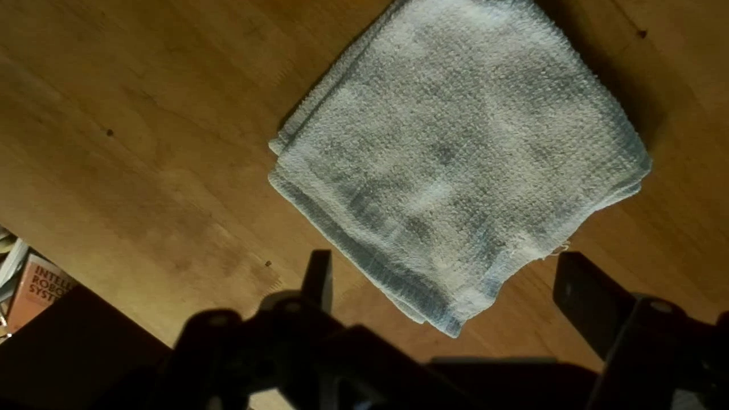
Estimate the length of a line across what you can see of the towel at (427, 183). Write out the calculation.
Physical size ≈ 20.8 cm
Edges: (351, 261), (568, 43)
Size in pixels = √((568 - 351)² + (261 - 43)²) = 308 px
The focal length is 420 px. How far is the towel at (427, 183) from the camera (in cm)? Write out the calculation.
Depth = focal length × physical size / size in pixels = 420 × 20.8 / 308 = 28.4 cm
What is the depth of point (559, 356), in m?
0.363
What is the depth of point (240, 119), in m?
0.311
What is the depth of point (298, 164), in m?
0.312
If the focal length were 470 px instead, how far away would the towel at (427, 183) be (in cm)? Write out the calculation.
Depth = focal length × physical size / size in pixels = 470 × 20.8 / 308 = 31.7 cm
